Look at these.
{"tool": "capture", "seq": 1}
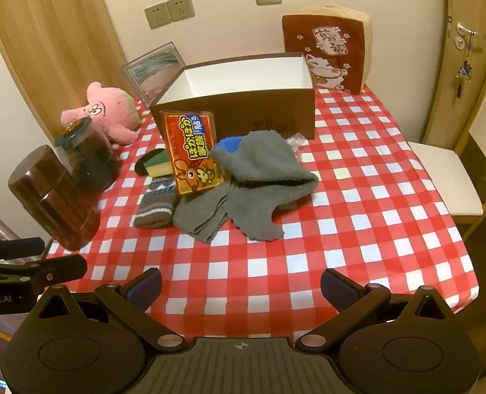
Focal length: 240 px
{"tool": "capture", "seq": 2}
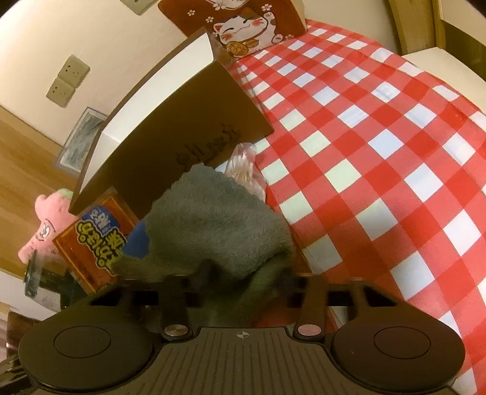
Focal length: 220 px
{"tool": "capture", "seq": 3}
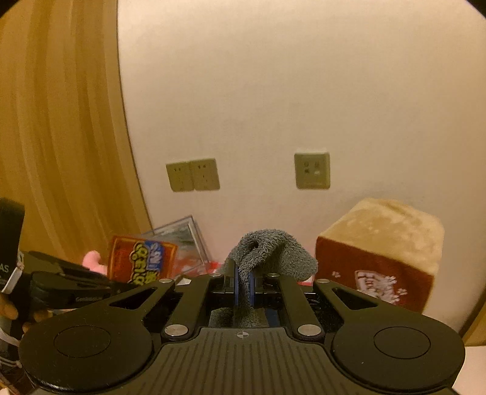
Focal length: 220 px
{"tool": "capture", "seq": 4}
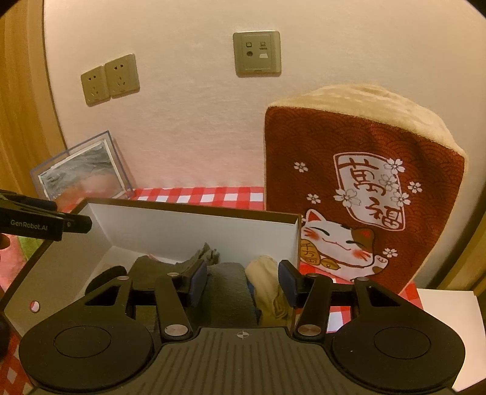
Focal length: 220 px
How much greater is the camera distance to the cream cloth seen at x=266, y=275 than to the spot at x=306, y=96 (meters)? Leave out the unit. 0.038
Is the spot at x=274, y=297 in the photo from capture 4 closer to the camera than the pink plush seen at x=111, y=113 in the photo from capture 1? yes
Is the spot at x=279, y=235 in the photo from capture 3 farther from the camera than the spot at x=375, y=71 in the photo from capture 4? no
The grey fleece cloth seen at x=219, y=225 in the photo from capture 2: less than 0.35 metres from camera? yes
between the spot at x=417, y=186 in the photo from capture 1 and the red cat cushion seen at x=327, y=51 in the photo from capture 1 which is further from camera red cat cushion seen at x=327, y=51 in the photo from capture 1
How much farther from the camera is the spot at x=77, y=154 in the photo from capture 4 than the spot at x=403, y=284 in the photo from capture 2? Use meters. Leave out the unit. 0.266
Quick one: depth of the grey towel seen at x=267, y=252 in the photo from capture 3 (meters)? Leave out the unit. 0.121
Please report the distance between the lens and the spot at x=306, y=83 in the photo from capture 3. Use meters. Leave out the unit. 0.440
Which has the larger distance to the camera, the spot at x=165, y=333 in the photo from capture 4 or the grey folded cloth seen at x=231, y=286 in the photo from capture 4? grey folded cloth seen at x=231, y=286 in the photo from capture 4
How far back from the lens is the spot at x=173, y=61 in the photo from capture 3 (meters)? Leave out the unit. 0.515
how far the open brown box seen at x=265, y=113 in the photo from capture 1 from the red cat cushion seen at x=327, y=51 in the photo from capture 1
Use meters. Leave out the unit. 0.296
